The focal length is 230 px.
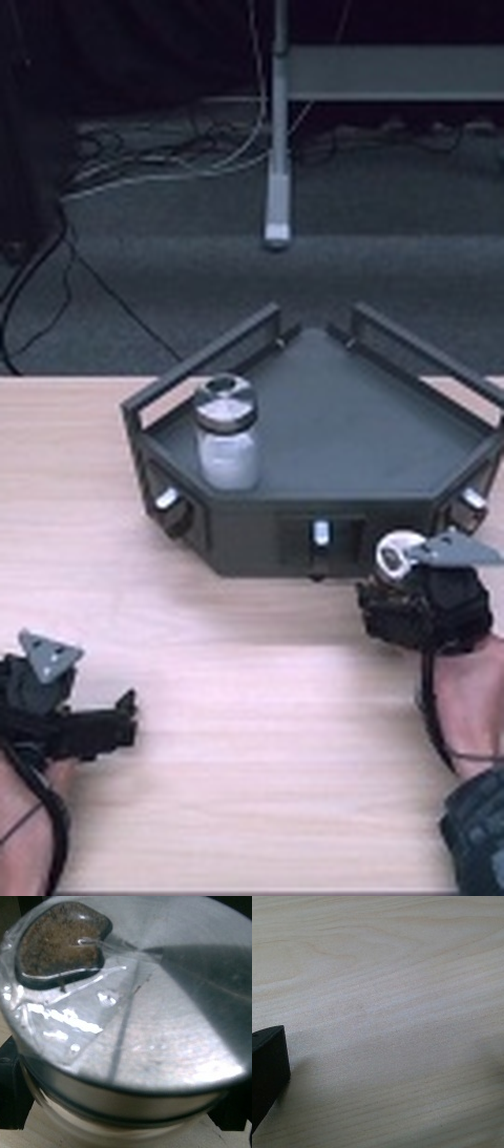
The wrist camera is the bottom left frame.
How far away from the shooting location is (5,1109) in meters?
0.068

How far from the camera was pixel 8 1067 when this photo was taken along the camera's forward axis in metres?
0.067

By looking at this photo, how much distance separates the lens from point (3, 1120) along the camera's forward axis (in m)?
0.068

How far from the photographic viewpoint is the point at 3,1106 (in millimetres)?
68

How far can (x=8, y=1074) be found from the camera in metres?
0.067

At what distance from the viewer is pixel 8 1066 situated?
0.067 m

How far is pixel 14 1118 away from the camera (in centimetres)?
6.8
